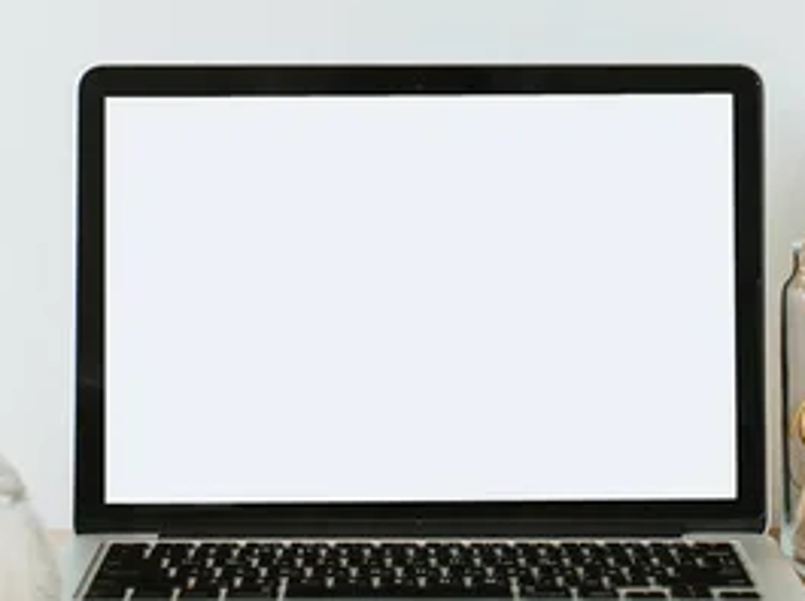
<question>Determine the length of the black screen bezel. Answer in m. Format: JSON</question>
<answer>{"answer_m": 0.31}</answer>
<question>Can you tell how far the laptop is from the camera (m)? Format: JSON</question>
<answer>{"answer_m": 1.39}</answer>
<question>What is the length of the laptop keyboard at its widest or tallest, whichever is longer (m)? Format: JSON</question>
<answer>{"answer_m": 0.28}</answer>
<question>Using depth, how far is the laptop keyboard located at (420, 569) from the black screen bezel located at (426, 514) (m)? Format: JSON</question>
<answer>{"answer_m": 0.06}</answer>
<question>The black screen bezel is how far from the camera (m)? Format: JSON</question>
<answer>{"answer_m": 1.38}</answer>
